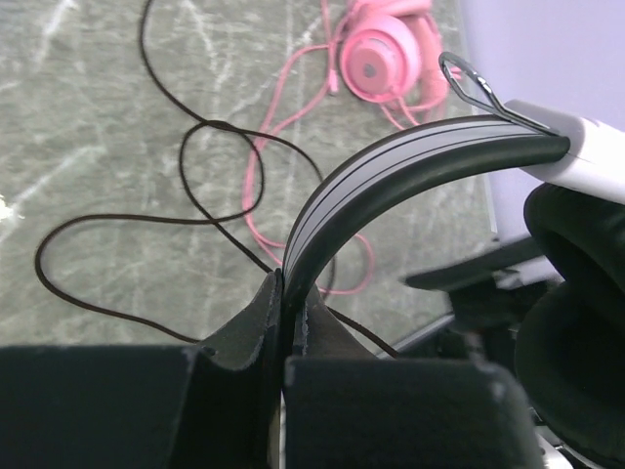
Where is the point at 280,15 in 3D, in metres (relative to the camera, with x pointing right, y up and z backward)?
(-0.038, 0.273, -0.467)

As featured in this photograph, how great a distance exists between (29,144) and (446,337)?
578 mm

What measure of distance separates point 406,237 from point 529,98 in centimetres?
38.5

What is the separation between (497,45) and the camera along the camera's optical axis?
28.57 inches

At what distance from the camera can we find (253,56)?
44.2 centimetres

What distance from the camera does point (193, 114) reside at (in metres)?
0.40

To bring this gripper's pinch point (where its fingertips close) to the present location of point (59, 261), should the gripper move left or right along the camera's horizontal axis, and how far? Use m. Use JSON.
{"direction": "left", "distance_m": 0.208}

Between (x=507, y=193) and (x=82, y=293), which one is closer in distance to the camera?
(x=82, y=293)

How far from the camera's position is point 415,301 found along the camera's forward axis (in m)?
0.59

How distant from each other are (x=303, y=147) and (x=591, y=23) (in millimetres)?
533

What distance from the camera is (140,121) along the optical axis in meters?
0.36

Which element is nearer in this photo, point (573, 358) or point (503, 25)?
point (573, 358)

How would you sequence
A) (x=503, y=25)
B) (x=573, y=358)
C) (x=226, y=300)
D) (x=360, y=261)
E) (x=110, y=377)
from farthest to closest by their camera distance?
(x=503, y=25) > (x=360, y=261) > (x=226, y=300) > (x=573, y=358) > (x=110, y=377)

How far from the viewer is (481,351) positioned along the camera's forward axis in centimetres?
32.6

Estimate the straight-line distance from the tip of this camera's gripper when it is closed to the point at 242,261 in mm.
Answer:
282

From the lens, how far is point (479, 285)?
1.084ft

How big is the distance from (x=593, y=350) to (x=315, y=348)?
0.455 ft

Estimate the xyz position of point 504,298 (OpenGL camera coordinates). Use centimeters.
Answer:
(16.2, -5.1, -31.8)

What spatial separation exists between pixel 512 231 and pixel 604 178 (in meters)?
0.77

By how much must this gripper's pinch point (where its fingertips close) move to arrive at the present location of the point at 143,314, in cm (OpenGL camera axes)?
(-15.3, -5.5, -21.0)

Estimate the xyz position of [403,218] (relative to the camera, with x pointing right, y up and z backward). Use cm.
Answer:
(14.2, 2.8, -58.6)

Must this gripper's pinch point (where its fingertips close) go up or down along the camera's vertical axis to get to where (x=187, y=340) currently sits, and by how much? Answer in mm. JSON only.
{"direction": "down", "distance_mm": 86}

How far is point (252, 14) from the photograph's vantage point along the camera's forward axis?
44.4cm

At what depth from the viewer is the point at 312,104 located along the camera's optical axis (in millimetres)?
491

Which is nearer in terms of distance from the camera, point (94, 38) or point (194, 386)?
point (194, 386)

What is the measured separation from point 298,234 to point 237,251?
31.1 centimetres

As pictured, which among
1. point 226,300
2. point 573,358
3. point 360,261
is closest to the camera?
point 573,358
